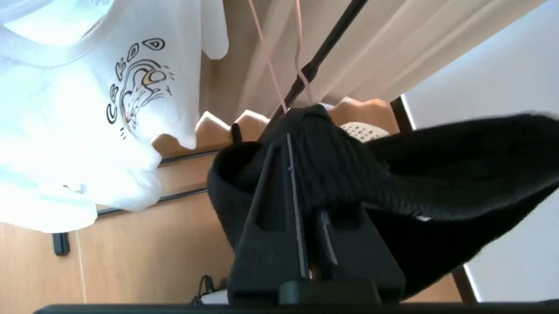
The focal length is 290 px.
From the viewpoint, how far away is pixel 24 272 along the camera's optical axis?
1020mm

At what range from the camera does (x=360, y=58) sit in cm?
101.5

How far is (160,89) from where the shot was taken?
2.096 ft

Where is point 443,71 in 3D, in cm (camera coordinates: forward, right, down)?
(137.3, 79.4, -42.1)

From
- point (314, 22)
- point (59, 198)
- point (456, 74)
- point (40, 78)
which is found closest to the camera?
point (40, 78)

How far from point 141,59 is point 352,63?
0.761 metres

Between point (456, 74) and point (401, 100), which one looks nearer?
point (456, 74)

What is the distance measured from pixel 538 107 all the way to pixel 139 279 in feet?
5.440

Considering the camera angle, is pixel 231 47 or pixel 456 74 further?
pixel 456 74

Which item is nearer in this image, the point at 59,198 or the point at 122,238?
the point at 59,198

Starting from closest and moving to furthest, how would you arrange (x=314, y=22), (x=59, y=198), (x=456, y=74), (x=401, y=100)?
(x=59, y=198) < (x=314, y=22) < (x=456, y=74) < (x=401, y=100)

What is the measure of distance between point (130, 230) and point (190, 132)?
0.583 metres

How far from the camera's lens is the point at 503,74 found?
44.65 inches

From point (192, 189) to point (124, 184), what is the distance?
26.48 inches

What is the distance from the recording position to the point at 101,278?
42.61 inches

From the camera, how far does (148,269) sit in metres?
1.134

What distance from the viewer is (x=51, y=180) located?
1.246 feet

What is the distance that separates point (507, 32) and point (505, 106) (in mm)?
286

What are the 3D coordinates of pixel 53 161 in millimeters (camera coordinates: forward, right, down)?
(361, -292, 4)

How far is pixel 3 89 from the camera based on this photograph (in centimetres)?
24.8

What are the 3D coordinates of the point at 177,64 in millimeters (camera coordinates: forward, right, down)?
(533, -192, -176)

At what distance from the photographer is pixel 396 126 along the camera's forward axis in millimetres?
1696

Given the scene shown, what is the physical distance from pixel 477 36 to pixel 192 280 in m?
1.526
